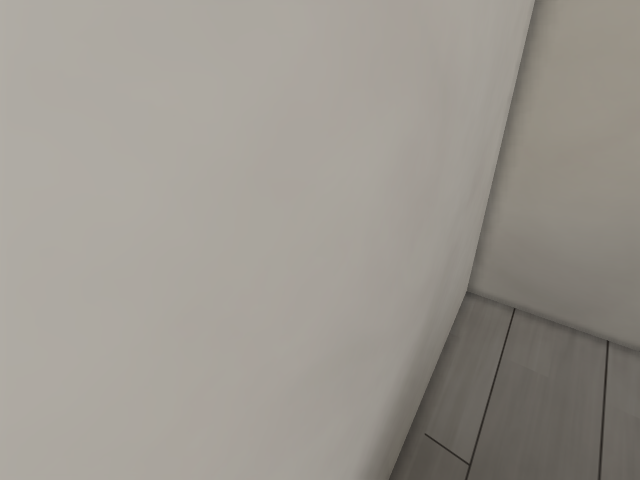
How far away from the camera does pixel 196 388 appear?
0.326 feet

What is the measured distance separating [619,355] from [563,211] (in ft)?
1.734

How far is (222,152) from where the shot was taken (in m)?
0.081

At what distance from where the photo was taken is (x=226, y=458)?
12.6 centimetres

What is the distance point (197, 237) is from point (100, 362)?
4.2cm

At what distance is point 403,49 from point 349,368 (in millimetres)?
237

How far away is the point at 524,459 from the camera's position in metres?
0.669

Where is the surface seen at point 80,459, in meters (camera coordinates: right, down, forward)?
(-0.068, 0.063, 0.074)

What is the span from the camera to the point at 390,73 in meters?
0.146

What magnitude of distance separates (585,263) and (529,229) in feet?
0.519

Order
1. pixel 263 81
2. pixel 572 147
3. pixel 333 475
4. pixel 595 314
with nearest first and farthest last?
pixel 263 81
pixel 333 475
pixel 572 147
pixel 595 314

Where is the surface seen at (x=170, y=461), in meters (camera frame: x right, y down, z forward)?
(-0.058, 0.085, 0.099)

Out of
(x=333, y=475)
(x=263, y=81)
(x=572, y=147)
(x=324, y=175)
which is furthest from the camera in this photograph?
(x=572, y=147)

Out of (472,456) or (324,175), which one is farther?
(472,456)

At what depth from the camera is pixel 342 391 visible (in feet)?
0.747

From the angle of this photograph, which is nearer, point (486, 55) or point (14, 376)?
point (14, 376)

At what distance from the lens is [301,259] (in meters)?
0.129

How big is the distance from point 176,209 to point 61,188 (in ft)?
0.079

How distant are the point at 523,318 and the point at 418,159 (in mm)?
997

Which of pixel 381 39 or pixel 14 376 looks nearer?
pixel 14 376

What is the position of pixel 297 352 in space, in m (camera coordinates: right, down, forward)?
(-0.013, 0.066, 0.150)

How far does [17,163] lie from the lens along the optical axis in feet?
0.164

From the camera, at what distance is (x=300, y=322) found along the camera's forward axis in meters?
0.144
